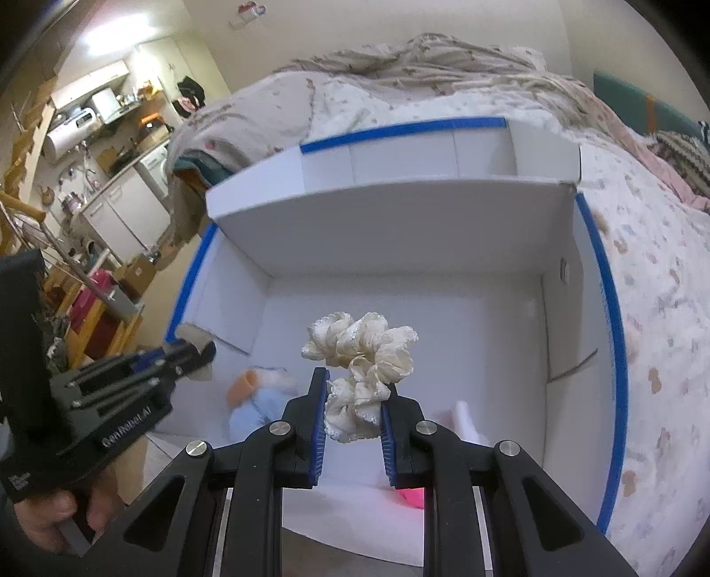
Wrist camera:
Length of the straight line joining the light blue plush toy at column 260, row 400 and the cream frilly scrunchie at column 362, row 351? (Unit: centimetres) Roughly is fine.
17
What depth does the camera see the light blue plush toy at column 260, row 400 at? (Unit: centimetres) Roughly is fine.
23
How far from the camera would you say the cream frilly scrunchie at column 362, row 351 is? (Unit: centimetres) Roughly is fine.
11
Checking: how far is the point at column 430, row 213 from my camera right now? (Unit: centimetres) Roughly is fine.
20
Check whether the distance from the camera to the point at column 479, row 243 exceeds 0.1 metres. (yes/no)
yes
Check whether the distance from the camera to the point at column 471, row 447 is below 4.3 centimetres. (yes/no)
no
